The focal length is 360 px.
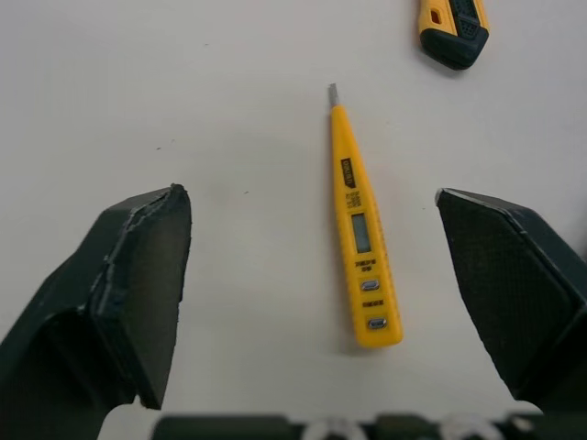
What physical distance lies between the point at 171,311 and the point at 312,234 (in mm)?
73

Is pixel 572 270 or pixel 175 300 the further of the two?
pixel 175 300

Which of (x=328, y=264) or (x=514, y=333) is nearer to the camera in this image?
(x=514, y=333)

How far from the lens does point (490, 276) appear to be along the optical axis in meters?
0.075

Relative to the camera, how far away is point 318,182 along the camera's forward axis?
152 millimetres

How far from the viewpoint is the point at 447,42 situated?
182 mm

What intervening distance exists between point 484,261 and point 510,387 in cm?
2.5

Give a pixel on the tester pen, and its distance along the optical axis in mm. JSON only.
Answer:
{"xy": [362, 238], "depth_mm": 142}

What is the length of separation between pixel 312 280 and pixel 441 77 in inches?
4.64

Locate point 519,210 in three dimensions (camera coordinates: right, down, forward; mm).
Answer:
(45, -2, 72)

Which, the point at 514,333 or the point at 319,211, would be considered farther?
the point at 319,211

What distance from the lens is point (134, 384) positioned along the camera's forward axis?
0.206 feet

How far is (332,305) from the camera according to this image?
0.133 meters

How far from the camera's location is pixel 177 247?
88 millimetres

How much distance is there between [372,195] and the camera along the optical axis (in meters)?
0.149

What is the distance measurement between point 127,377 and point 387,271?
0.099m

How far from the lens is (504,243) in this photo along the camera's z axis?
0.229 feet

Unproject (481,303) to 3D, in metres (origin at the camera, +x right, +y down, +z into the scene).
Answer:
(0.041, 0.019, 0.079)
